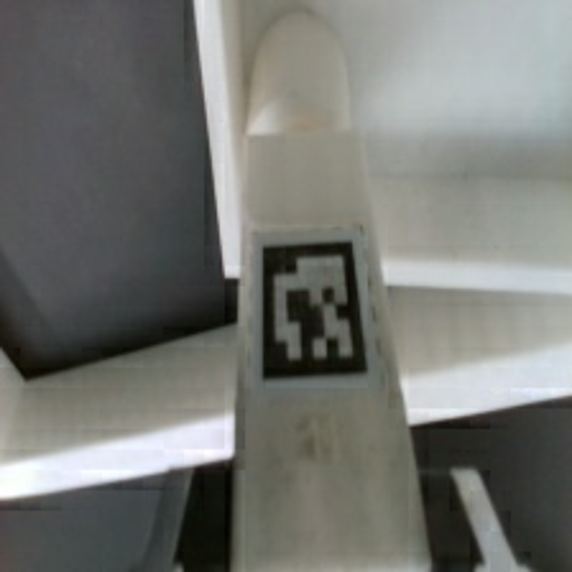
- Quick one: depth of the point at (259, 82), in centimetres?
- 12.9 centimetres from the camera.
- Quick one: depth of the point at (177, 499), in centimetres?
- 7.9 centimetres from the camera.
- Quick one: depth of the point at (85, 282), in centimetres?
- 19.3 centimetres from the camera.
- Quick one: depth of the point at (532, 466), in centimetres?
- 24.2 centimetres from the camera.
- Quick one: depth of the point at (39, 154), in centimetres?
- 16.1 centimetres from the camera.
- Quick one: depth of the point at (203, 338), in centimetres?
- 20.2 centimetres from the camera.
